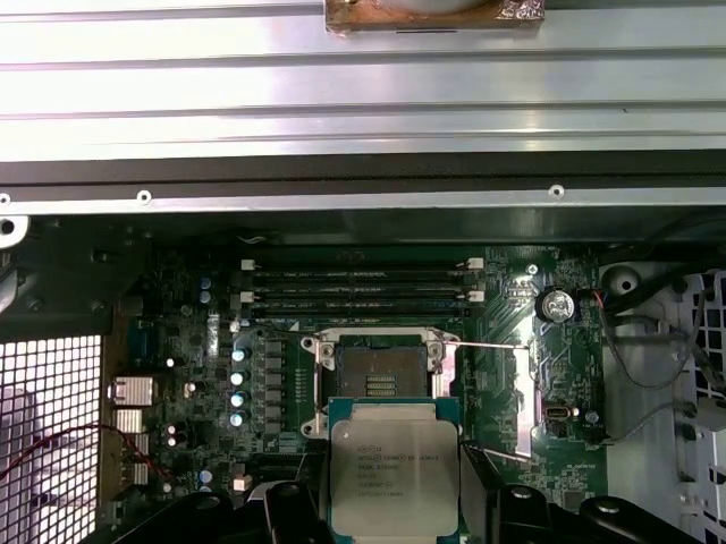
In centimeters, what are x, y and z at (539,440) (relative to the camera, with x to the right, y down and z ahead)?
(11.3, 10.4, 28.5)

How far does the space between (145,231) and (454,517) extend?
208mm

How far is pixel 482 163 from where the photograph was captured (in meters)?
0.147

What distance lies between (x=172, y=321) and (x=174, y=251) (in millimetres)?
47

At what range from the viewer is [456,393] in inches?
11.34

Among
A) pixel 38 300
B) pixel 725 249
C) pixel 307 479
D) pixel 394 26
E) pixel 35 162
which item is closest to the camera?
pixel 307 479

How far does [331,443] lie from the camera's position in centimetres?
15.2

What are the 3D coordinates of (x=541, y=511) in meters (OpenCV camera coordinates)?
(0.041, 0.053, 0.101)

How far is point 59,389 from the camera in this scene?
0.745 feet

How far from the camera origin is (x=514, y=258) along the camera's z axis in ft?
0.965

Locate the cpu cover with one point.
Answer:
(524,399)

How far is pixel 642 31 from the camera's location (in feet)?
1.048

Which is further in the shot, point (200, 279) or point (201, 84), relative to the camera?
point (201, 84)

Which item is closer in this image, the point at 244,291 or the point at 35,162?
the point at 35,162

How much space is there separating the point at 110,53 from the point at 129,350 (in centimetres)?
22.6

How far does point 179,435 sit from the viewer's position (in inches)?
11.23

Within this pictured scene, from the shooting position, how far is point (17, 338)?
0.200 m

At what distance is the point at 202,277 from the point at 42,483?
0.140 m
